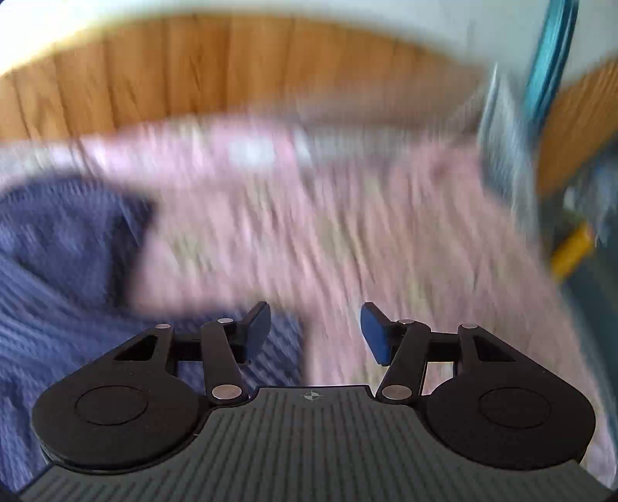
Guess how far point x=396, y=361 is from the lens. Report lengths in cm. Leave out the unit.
7.1
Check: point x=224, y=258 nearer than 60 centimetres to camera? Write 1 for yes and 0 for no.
1
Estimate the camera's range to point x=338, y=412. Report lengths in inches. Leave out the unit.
2.1
